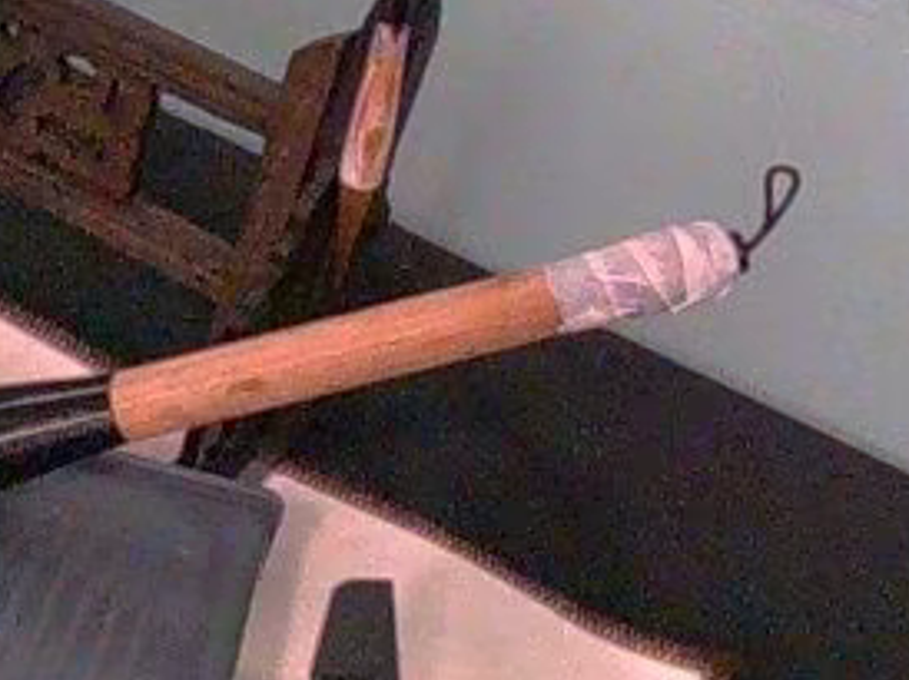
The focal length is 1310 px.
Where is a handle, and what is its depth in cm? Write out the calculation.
Pixel: (661, 273)
Edges: (110, 409), (737, 252)
Apparent size = √((737 - 110)² + (409 - 252)²) = 646 px
Actual size ≈ 11.6 cm
Distance = focal length × actual size / apparent size = 1310 × 11.6 / 646 = 23.5 cm
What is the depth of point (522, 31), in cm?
45.9
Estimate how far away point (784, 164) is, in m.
0.449
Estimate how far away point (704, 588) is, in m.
0.372
